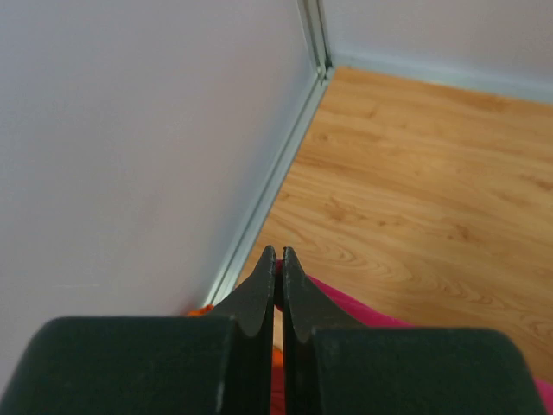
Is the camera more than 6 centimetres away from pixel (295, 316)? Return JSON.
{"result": true}

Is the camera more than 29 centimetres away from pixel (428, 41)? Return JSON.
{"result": true}

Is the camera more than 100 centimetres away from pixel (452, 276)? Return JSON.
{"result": false}

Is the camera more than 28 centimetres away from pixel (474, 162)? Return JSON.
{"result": true}

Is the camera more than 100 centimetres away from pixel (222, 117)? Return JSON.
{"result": false}

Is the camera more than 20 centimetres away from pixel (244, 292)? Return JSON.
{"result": false}

